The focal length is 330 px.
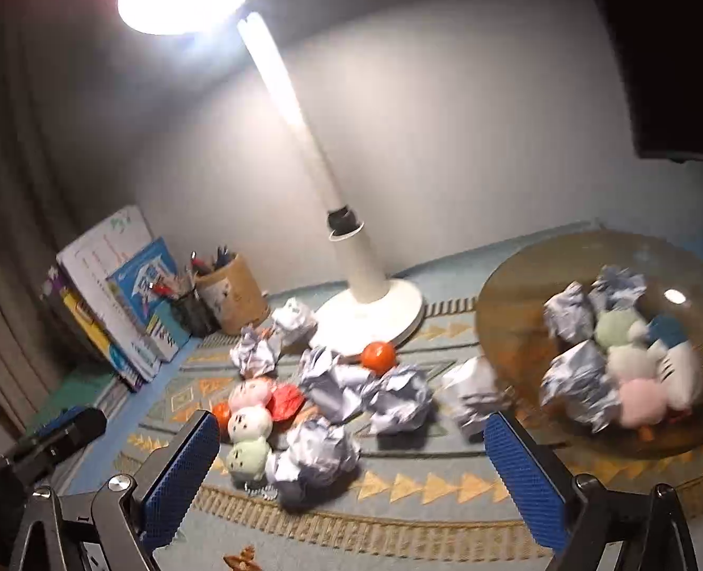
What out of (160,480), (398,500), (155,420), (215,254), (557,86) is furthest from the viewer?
(215,254)

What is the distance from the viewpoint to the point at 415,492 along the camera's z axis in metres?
0.206

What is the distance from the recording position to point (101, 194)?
57.0 cm

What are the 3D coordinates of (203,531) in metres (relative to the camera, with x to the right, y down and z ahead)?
(-0.143, 0.229, 0.219)

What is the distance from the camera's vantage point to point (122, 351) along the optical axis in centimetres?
47.7

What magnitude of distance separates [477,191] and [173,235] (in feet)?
1.802

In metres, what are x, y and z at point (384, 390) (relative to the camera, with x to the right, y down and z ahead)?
(0.027, 0.084, 0.252)

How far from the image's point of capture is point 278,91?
31.4 centimetres

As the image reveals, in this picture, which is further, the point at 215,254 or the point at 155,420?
the point at 215,254

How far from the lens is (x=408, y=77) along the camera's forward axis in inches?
13.41

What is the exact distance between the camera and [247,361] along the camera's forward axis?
0.378 m

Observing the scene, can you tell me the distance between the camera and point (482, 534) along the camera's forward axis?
0.510 ft

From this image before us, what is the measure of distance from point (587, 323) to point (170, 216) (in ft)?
2.193

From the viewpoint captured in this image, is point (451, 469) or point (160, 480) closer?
point (160, 480)

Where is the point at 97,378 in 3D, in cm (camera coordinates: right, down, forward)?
(-50.7, 16.9, 48.1)

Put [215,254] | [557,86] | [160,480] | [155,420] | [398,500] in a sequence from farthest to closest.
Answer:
[215,254], [155,420], [557,86], [398,500], [160,480]

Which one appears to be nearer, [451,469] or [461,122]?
[451,469]

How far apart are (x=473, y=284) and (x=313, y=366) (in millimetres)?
237

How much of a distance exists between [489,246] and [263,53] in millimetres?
383

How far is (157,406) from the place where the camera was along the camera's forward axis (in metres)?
0.431

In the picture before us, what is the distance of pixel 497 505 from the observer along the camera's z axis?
17.0 centimetres

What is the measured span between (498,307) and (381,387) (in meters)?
0.128

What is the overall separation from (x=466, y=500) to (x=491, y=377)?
0.314ft
